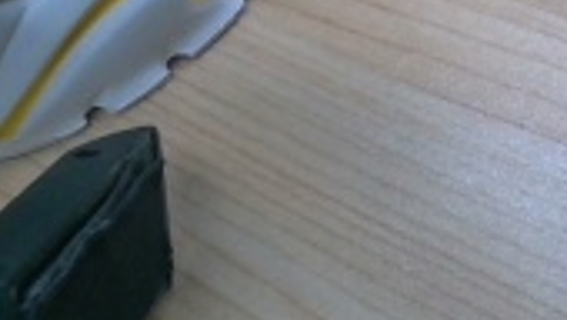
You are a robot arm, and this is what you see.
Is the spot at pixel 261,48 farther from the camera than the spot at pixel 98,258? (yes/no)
yes
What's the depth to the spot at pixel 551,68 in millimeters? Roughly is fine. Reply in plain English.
Estimated at 116 mm.
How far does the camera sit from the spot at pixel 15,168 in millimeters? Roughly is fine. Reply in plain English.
Roughly 121 mm from the viewpoint.
